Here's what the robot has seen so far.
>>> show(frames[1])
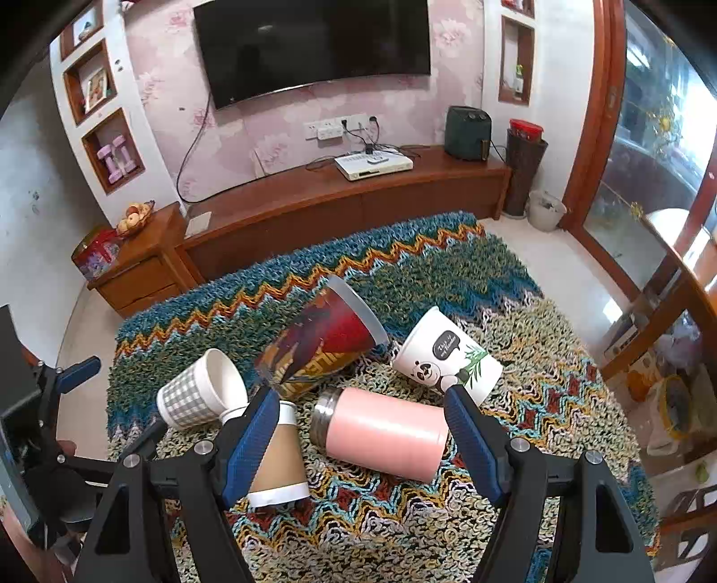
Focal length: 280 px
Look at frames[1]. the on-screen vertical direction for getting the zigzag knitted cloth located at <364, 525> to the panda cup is up
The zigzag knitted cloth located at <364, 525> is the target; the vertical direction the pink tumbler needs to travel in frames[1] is down.
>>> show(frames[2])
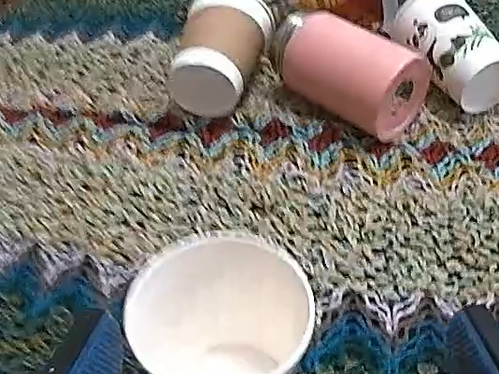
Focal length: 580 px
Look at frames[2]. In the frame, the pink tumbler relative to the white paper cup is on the left.
